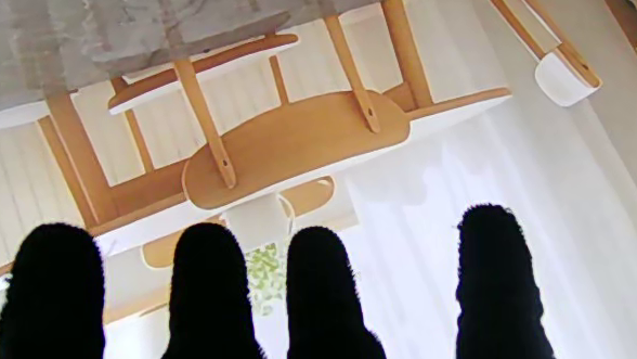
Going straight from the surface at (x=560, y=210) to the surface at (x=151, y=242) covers 0.310 m.
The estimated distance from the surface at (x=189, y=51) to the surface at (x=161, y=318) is 0.194 m.
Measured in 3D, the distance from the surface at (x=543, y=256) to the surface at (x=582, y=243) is 0.035 m.
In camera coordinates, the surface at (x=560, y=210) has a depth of 0.450 m.
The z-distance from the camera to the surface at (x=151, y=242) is 0.444 m.
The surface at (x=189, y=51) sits 0.453 m from the camera.
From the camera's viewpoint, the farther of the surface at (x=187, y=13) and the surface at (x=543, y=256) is the surface at (x=543, y=256).
